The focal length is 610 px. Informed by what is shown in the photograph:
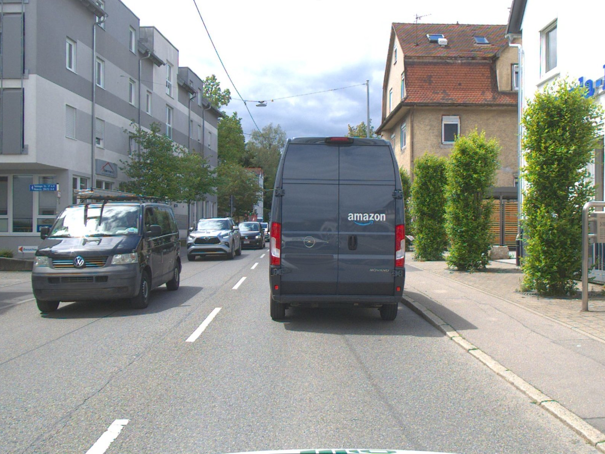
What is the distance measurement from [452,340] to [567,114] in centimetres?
553

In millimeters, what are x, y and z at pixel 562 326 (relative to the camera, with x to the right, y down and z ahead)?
(3663, 1339, 8538)

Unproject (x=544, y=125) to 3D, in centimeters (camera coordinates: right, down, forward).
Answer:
(449, -180, 1124)

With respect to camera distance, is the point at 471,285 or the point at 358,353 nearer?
the point at 358,353

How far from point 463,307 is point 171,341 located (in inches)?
202

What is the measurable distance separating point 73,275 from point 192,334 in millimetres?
3298

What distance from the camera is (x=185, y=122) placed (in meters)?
45.8

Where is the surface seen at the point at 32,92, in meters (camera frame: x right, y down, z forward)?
(-10.77, -5.12, 24.60)

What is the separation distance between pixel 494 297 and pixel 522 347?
4278 mm

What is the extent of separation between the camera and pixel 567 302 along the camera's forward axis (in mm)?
10490

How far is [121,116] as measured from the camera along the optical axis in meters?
33.2

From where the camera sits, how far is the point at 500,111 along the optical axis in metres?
36.1

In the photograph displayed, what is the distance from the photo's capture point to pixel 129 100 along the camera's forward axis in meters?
34.4

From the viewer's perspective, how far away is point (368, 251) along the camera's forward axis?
28.6ft

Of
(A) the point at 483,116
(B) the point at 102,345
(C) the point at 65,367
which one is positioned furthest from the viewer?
(A) the point at 483,116

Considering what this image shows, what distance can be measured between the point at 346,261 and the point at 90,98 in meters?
24.2

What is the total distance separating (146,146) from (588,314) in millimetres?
27072

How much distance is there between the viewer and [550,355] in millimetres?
6923

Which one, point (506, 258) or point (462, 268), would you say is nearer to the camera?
point (462, 268)

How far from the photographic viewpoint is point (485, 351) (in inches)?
288

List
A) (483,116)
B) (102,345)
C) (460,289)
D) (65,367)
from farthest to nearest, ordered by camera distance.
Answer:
(483,116) → (460,289) → (102,345) → (65,367)

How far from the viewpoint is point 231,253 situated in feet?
84.2

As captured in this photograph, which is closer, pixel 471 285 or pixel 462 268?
pixel 471 285
